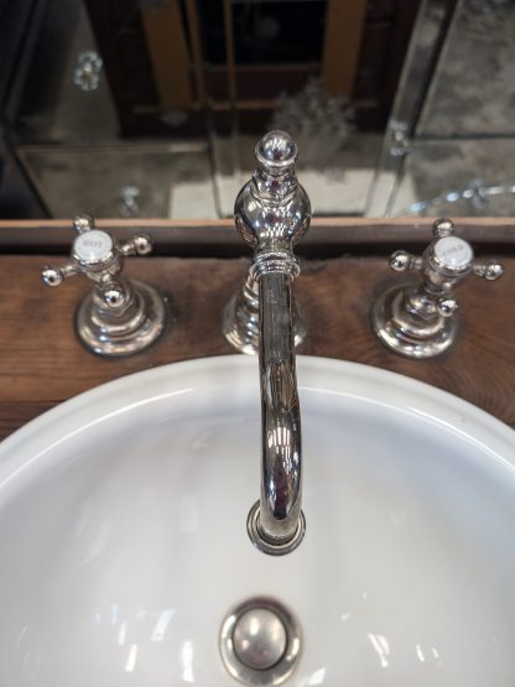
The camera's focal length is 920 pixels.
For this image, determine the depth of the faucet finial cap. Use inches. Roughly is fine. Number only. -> 19
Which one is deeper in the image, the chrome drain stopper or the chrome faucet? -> chrome drain stopper
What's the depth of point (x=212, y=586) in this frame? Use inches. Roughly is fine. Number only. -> 25
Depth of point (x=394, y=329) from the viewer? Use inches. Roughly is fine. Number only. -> 25
